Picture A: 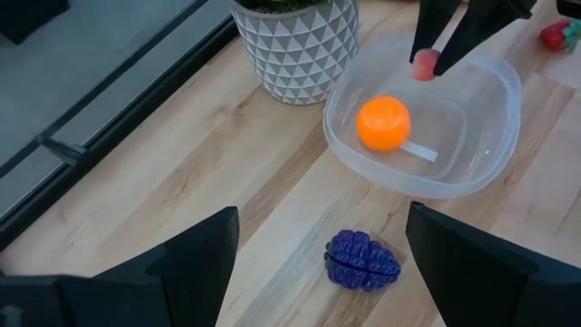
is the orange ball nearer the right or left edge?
right
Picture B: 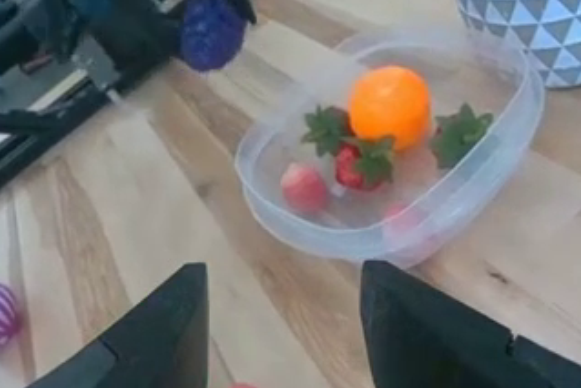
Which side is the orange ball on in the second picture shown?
right
